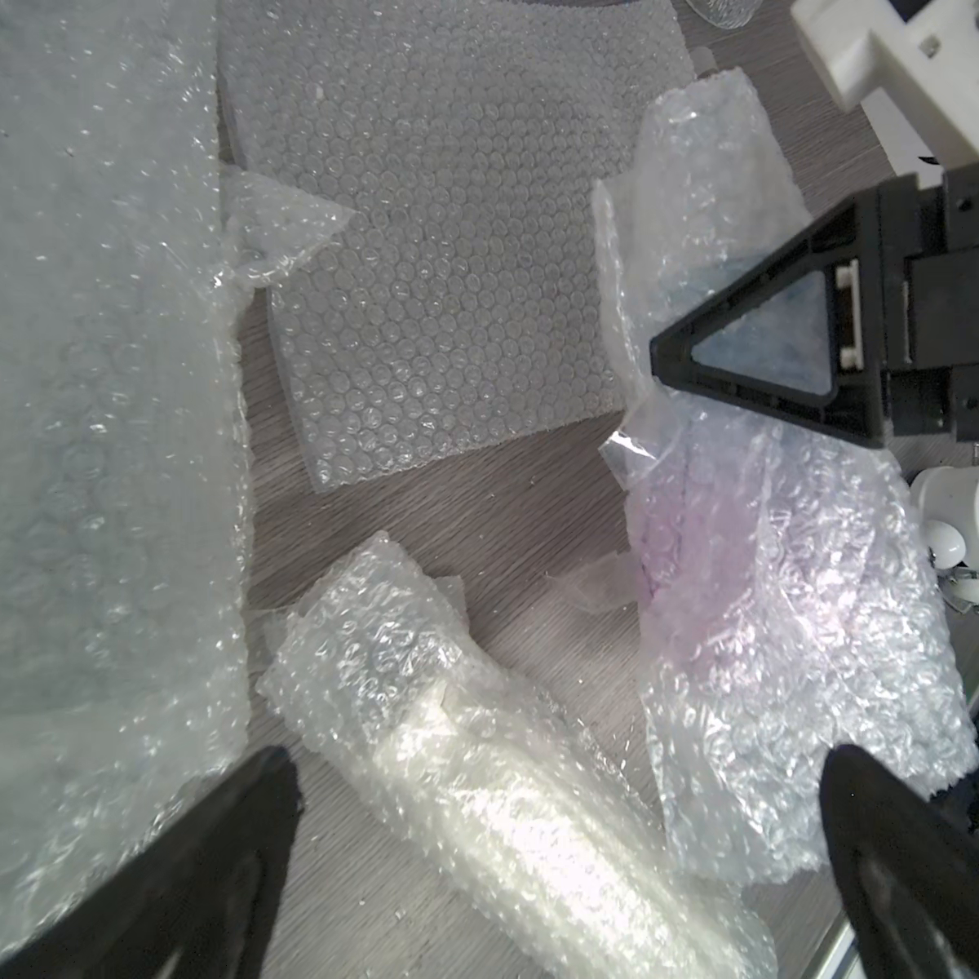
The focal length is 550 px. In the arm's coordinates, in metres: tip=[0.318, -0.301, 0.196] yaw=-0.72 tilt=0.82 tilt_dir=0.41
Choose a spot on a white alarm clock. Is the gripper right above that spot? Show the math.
White alarm clock: pixel (978, 501)
Where the gripper would land: (415, 697)
Gap right in the picture ≈ 0.381 m
Gap up in the picture ≈ 0.099 m
Picture right, in the arm's axes = (cos(yaw), sin(yaw)) = (cos(-0.72), sin(-0.72)) = (0.752, -0.659)
Picture up, in the arm's axes = (-sin(yaw), cos(yaw)) = (0.659, 0.752)
Move = gap right × picture right + gap up × picture up = 0.381 × (0.752, -0.659) + 0.099 × (0.659, 0.752) = (0.352, -0.177) m
Goal = tip + move = (0.318, -0.301) + (0.352, -0.177) = (0.670, -0.478) m
Length of the move = √(0.352² + (-0.177)²) = 0.394 m
Lined up (within 0.02 m)? 0.394 ≥ 0.02, so no
